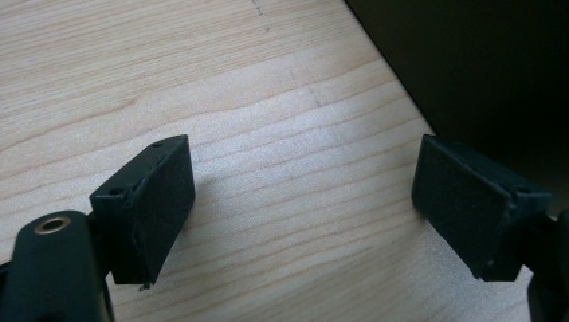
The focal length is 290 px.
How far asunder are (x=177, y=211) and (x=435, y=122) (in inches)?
3.73

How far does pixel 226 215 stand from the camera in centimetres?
9.9

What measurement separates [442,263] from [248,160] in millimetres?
73

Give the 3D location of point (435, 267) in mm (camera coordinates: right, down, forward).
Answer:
(48, 34, 92)

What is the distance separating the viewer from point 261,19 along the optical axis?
0.137 meters

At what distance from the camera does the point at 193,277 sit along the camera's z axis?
0.297ft

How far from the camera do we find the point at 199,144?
0.109 m

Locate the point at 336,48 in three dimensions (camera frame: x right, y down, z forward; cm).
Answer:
(2.3, -5.0, 13.0)

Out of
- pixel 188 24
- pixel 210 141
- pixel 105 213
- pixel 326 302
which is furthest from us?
pixel 188 24

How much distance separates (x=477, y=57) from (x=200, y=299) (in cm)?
10.8

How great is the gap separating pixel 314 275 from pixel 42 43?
153 mm

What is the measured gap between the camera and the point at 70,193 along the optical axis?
0.101 m

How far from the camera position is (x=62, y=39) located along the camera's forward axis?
0.131 metres

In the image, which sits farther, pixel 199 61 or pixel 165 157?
pixel 199 61

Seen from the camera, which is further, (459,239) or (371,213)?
(371,213)

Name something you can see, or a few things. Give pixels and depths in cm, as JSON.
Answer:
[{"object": "bench", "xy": [134, 66], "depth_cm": 12.5}]

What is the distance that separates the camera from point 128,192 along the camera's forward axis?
0.062m

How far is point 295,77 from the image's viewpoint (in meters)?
0.123
